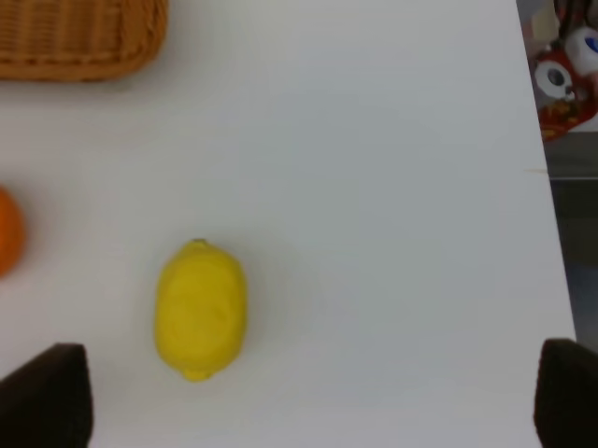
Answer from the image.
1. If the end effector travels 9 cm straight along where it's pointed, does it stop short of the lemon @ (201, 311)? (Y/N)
Y
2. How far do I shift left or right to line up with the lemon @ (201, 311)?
2.4 in left
